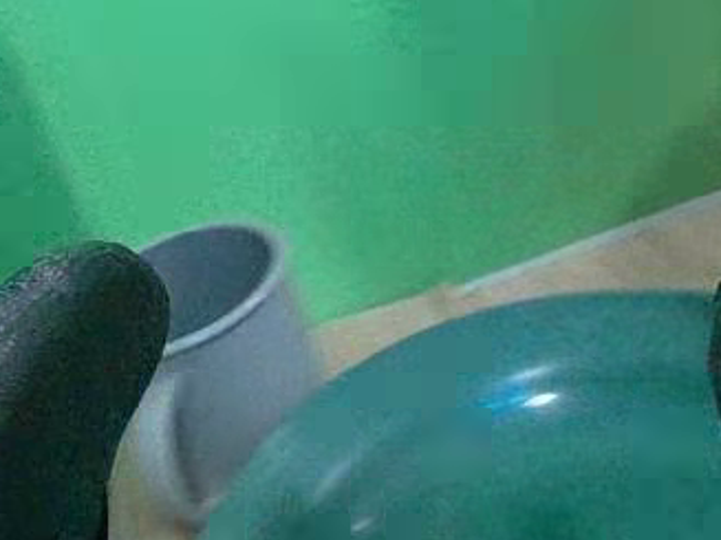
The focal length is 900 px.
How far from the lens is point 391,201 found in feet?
1.39

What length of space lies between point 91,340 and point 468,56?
1.129 feet

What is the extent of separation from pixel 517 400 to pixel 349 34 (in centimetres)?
17.3

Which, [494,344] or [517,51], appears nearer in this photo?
[494,344]

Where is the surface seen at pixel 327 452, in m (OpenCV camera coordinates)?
(-0.011, 0.062, 0.306)

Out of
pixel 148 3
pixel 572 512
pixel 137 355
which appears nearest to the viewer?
pixel 137 355

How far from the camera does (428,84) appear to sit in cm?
40.4

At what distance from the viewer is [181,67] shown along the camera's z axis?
0.38 m

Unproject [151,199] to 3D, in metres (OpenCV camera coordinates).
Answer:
(-0.093, -0.031, 0.399)

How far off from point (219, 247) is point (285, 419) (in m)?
0.09

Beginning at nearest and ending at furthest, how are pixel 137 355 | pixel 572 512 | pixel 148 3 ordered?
pixel 137 355
pixel 572 512
pixel 148 3

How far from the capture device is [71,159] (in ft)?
1.26

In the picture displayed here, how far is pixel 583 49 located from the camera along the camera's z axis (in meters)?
0.41

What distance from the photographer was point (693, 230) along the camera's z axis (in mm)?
455

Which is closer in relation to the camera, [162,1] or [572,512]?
[572,512]

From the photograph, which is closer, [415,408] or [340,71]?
[415,408]

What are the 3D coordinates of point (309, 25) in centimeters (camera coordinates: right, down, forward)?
(-2.1, -10.5, 38.1)

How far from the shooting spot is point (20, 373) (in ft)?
0.23

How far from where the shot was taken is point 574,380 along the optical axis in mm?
323

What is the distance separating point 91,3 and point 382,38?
0.12 m

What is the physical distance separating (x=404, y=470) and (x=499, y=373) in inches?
1.94

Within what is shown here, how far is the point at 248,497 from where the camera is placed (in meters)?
0.29
